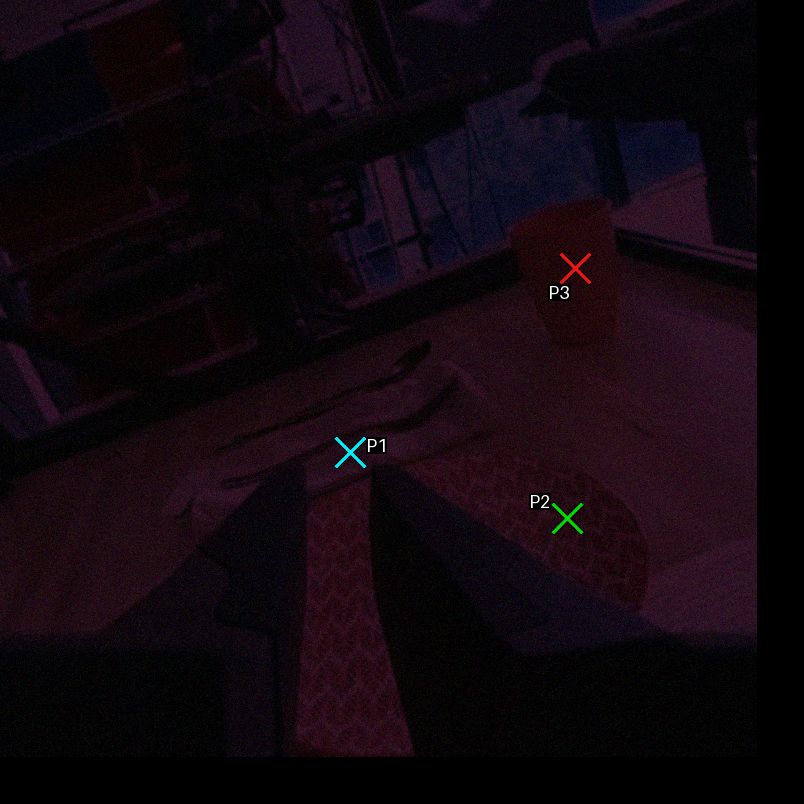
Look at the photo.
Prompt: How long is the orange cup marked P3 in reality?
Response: 122 mm

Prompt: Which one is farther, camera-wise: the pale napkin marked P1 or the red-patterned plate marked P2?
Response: the pale napkin

